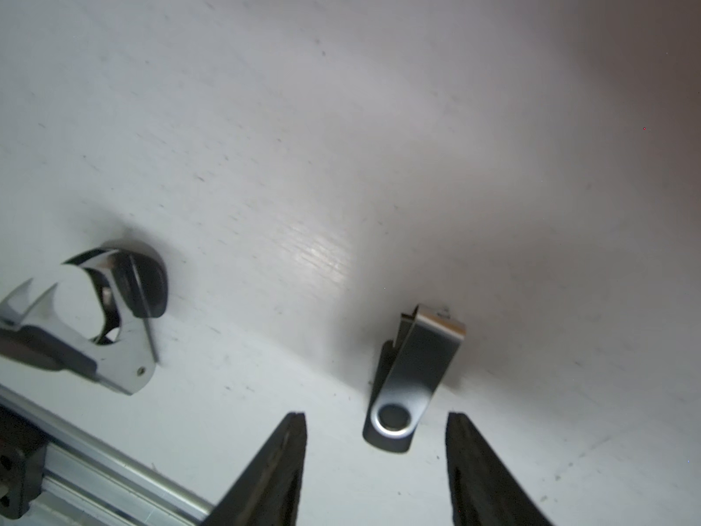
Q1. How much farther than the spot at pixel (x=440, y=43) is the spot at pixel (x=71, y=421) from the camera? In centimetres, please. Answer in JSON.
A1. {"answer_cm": 7.5}

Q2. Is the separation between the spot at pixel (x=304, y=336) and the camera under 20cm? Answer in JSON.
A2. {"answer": true}

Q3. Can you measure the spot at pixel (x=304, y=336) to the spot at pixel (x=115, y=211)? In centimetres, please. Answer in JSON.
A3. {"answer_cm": 7.8}

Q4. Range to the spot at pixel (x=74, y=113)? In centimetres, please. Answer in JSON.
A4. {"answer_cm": 9.9}

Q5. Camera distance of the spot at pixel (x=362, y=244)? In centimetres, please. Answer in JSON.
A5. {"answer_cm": 9.8}

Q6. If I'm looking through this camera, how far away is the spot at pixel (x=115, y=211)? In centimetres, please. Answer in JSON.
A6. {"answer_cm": 10.8}

